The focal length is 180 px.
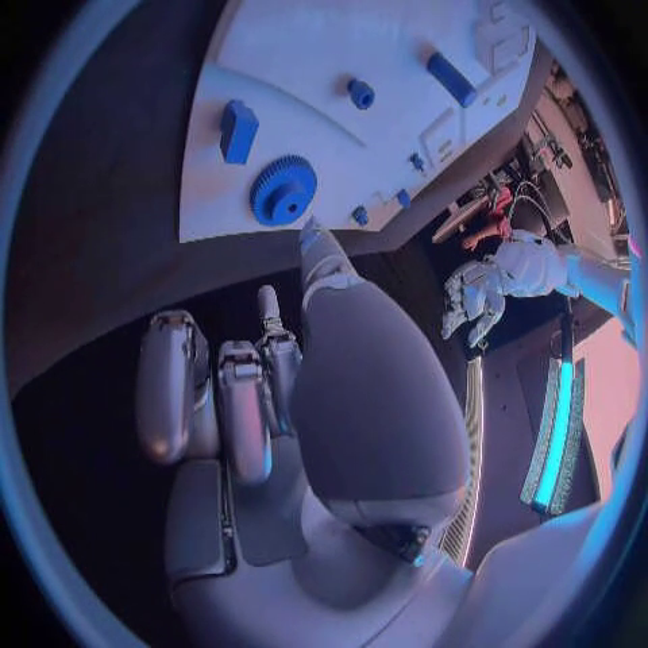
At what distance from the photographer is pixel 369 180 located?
0.205 metres

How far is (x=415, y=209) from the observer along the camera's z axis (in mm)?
405

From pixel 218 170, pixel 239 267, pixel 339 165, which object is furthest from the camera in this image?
pixel 239 267

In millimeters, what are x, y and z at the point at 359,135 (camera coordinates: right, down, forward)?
(37, -137, 129)

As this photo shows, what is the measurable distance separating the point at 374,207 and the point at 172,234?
0.292m

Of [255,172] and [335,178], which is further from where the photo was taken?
[335,178]

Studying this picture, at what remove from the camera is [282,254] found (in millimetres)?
275

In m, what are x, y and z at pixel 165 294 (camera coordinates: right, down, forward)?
(-0.186, -0.029, 0.176)

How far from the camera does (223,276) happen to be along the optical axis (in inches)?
8.93

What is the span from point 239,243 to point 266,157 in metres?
0.103

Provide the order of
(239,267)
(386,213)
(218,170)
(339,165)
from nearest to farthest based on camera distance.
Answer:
(218,170) < (339,165) < (239,267) < (386,213)

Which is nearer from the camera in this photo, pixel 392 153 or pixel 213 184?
pixel 213 184

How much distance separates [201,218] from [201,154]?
0.171ft

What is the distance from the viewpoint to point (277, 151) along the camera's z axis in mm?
113

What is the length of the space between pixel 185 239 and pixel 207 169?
6.4cm

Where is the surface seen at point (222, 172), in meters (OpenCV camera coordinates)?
(-0.069, -0.088, 0.103)

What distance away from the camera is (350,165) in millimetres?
165

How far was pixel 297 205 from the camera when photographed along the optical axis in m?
0.147

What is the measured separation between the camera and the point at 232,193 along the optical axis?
12.7 centimetres

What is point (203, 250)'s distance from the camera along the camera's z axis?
166 mm

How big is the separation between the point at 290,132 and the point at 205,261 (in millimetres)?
144

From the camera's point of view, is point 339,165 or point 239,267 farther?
point 239,267

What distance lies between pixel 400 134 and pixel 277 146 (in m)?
0.136
